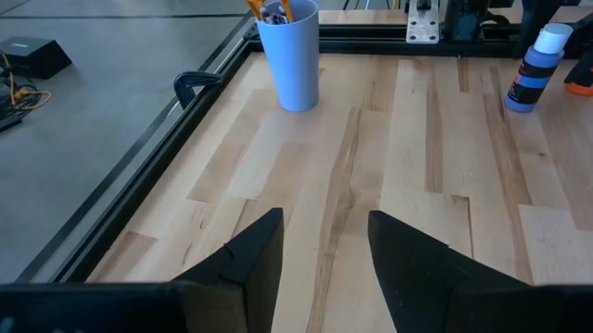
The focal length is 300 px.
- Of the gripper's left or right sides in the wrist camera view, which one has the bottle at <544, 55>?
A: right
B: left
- A
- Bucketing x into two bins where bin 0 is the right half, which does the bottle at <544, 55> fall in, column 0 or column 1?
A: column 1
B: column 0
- B
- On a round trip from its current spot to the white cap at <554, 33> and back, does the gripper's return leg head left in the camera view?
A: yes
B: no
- A
